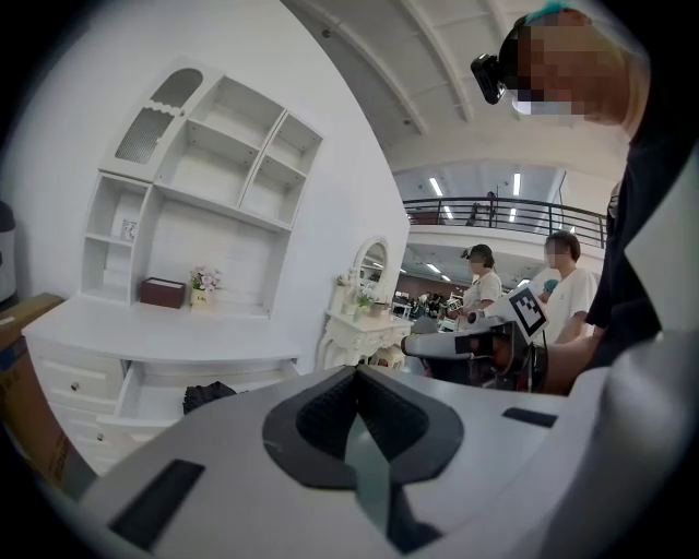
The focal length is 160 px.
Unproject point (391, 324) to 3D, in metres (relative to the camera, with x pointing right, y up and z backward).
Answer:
(0.373, -0.421, -1.505)

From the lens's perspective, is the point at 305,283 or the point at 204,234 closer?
the point at 204,234

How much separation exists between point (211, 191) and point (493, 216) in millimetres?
4771

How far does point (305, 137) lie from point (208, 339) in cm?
121.5

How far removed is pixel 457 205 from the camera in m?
3.65

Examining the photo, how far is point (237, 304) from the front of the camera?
34.25 inches

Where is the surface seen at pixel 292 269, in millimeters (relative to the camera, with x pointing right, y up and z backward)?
(-429, 82, -1136)

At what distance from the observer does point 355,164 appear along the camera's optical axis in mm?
1347

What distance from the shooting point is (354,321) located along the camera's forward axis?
1.31 m

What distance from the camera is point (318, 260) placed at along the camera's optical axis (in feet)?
4.22

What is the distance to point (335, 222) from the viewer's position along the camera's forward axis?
132.9cm

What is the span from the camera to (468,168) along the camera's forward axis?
3.71 metres

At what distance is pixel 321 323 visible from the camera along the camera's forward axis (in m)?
1.43

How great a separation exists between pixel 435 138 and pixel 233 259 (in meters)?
6.19

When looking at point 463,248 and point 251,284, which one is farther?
point 463,248

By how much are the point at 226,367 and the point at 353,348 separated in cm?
88.5

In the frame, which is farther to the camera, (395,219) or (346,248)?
(395,219)
